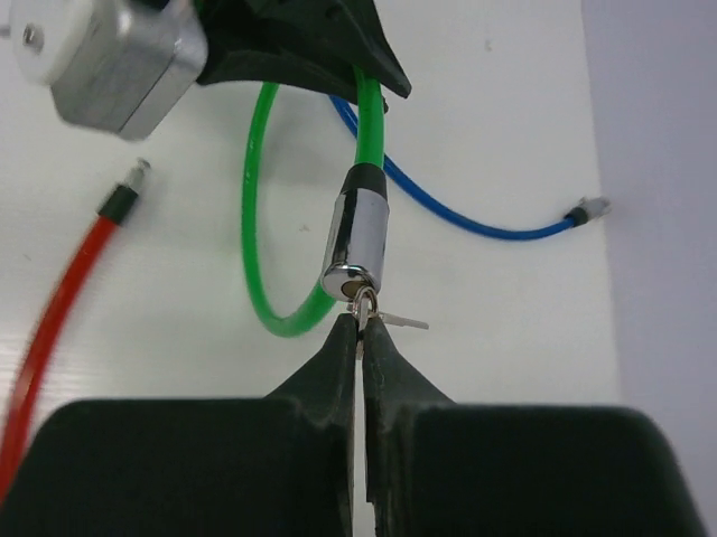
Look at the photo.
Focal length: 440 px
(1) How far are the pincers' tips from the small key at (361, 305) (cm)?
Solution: ~0.8 centimetres
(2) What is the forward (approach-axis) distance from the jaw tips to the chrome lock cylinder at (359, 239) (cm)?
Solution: ~2.8 centimetres
